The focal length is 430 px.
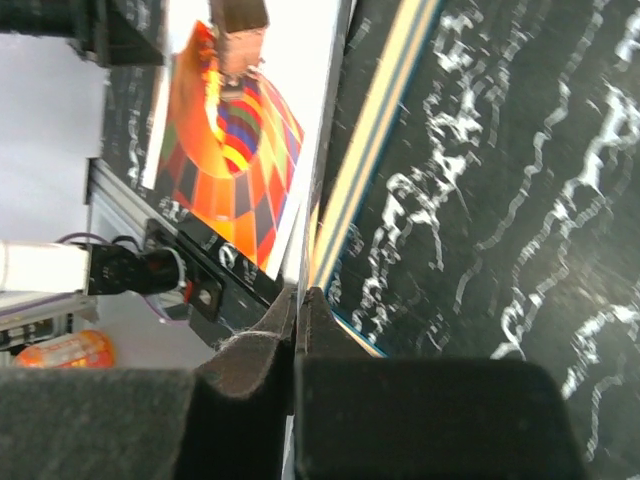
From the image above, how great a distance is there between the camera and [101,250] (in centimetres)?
52.5

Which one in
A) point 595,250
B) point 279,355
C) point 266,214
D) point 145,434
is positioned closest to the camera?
point 145,434

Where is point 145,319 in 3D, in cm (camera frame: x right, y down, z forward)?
(-30.1, 13.7, 74.7)

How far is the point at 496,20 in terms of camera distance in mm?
318

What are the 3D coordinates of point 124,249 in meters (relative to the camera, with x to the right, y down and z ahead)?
(-0.248, 0.012, 0.549)

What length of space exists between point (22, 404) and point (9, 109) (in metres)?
0.79

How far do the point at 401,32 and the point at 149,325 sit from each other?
2.003 ft

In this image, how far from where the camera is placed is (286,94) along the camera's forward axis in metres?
0.46

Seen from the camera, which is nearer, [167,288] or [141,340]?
[167,288]

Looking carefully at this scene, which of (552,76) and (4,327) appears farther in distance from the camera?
(4,327)

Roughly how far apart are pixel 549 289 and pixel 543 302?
0.01 m

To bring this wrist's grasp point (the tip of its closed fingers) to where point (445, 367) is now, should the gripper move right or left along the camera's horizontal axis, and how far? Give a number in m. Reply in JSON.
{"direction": "right", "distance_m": 0.017}

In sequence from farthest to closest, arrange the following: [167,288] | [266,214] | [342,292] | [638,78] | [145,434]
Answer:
[167,288]
[266,214]
[342,292]
[638,78]
[145,434]

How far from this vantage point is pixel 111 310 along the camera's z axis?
83.2cm

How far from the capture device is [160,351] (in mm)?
728

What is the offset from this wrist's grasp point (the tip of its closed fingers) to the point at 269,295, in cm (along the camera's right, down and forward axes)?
(-5.4, 4.8, 37.7)

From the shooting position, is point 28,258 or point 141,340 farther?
point 141,340

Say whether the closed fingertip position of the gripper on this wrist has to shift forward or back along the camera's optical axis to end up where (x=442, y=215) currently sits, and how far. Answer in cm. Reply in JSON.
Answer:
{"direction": "forward", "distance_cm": 21.9}

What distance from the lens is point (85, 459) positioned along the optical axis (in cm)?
2.9

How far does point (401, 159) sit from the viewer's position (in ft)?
1.26

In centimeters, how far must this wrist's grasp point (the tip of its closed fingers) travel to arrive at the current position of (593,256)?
24.9

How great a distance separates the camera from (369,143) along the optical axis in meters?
0.40

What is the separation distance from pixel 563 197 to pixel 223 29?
0.41 meters

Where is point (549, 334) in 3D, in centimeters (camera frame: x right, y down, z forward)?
(17.5, 7.2, 32.6)

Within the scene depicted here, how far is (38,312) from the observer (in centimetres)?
81.5

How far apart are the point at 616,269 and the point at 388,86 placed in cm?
23.0

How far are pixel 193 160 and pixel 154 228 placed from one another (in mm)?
161
